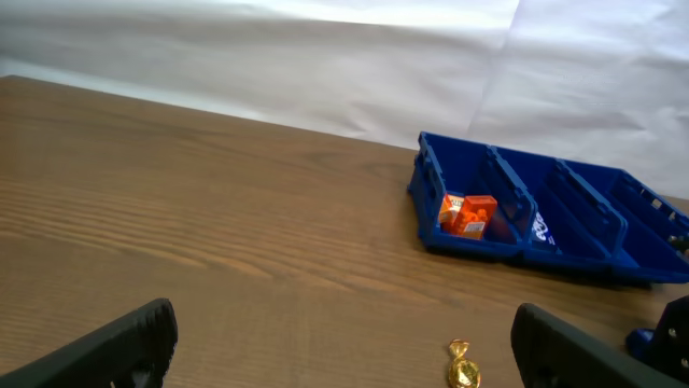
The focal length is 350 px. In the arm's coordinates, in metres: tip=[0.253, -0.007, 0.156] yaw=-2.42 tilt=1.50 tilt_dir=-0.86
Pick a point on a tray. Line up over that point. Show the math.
Tray: pixel (560, 257)
Where the gripper would land: below the image
Offset right in the image: about 0.255 m
Offset up in the image: about 0.242 m
Image right, in the arm's axes = (cos(yaw), sin(yaw)) = (cos(-2.42), sin(-2.42)) = (-0.751, -0.661)
Image up, in the arm's axes = (-sin(yaw), cos(yaw)) = (0.661, -0.751)
Move = offset right * image right + offset up * image up = 0.255 * (-0.751, -0.661) + 0.242 * (0.661, -0.751) = (-0.032, -0.350) m
Target = tip + move = (0.253, -0.007) + (-0.032, -0.350) = (0.221, -0.357) m
Distance to move = sqrt((-0.032)^2 + (-0.350)^2) = 0.351 m
Lined up to begin with (within 0.02 m)? 0.351 >= 0.02, so no
